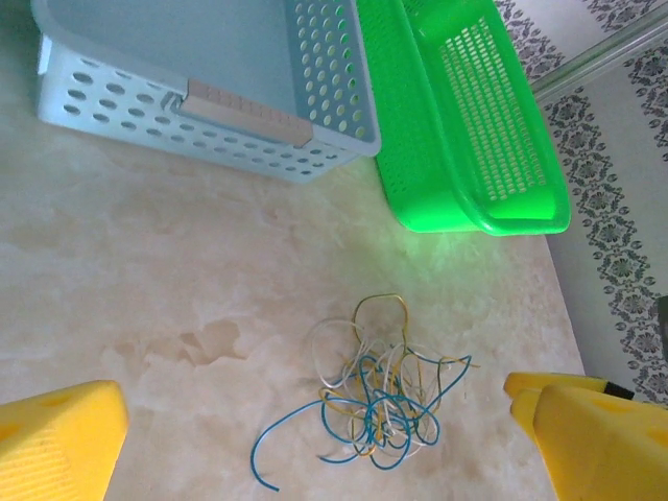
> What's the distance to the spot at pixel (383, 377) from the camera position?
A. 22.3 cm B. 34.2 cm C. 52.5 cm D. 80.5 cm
B.
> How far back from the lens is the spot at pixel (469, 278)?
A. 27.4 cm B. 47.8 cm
B.
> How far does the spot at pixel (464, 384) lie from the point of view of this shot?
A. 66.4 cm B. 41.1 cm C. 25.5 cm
B.
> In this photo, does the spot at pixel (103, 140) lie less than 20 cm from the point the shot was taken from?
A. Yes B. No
B.
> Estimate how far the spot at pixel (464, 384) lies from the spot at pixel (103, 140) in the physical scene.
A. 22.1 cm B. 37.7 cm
B.
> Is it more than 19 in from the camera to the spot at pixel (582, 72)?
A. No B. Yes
B.
